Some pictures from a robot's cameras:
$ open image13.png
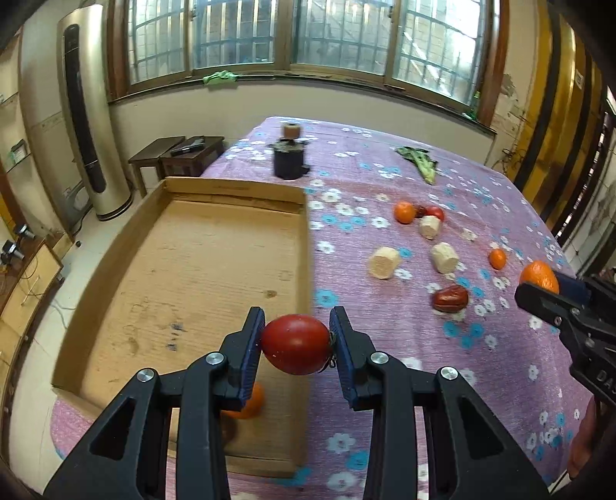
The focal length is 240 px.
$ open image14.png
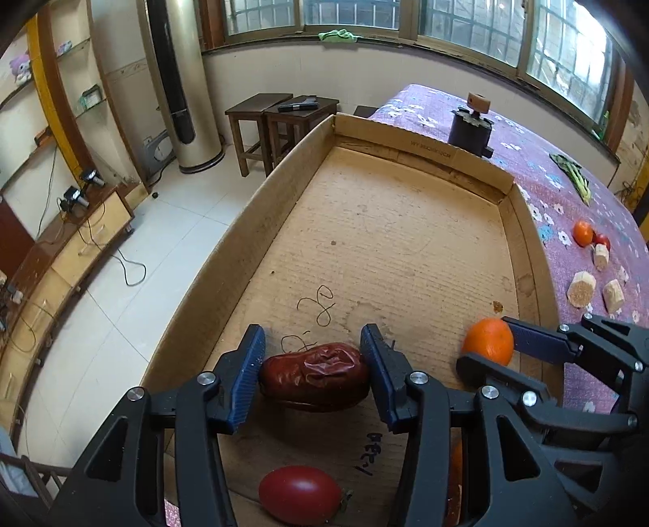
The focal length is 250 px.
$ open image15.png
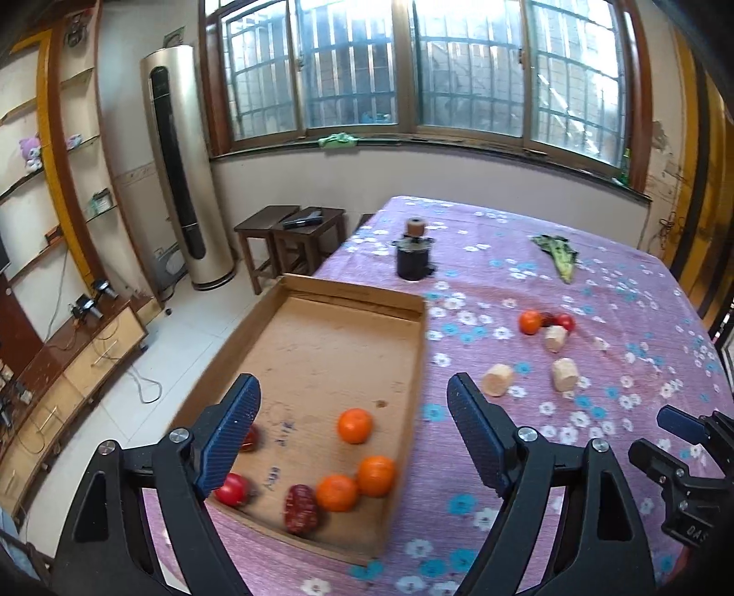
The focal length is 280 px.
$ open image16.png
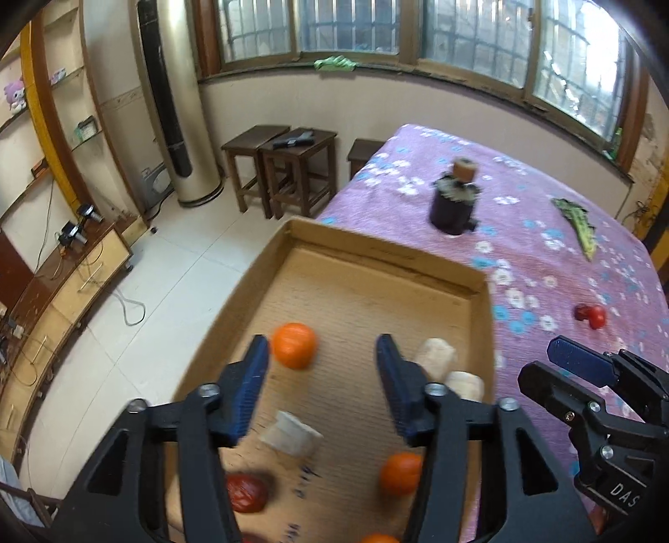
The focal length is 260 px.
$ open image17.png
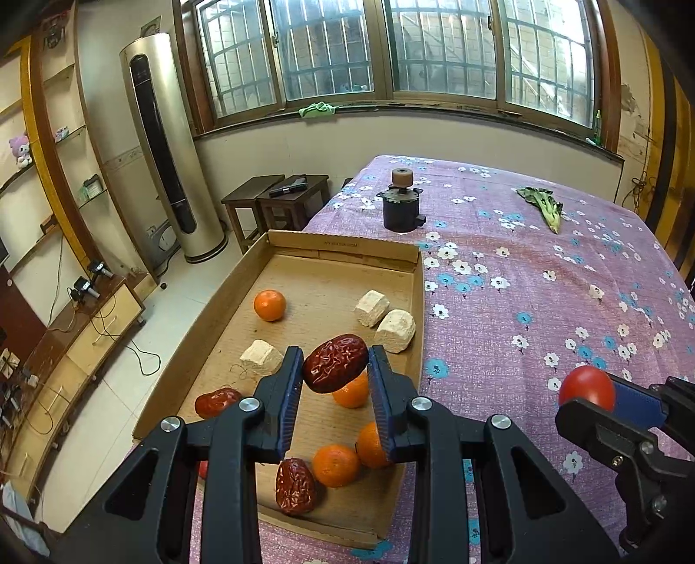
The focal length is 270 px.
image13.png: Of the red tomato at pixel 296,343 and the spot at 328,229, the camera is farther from the spot at 328,229.
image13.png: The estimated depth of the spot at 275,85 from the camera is 109.4 centimetres.
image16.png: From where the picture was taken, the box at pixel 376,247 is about 23.1 centimetres away.
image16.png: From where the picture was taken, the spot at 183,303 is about 114.7 centimetres away.
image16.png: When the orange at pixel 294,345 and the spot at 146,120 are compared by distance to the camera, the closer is the orange at pixel 294,345.
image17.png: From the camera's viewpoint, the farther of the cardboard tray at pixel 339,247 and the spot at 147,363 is the spot at 147,363.
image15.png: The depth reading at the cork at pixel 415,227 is 41.8 centimetres.
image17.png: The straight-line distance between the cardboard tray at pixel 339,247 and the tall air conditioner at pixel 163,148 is 162.7 centimetres.
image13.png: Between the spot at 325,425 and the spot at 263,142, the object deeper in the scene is the spot at 263,142.
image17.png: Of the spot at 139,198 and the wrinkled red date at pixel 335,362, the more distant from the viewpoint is the spot at 139,198.
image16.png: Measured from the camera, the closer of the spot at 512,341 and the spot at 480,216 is the spot at 512,341.
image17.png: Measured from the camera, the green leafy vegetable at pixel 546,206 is 39.9 centimetres away.
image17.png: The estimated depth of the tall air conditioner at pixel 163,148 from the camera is 125.9 centimetres.
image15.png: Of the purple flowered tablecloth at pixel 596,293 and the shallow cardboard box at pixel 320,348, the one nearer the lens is the shallow cardboard box.
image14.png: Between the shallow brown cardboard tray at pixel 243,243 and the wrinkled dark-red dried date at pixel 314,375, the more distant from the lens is the shallow brown cardboard tray.
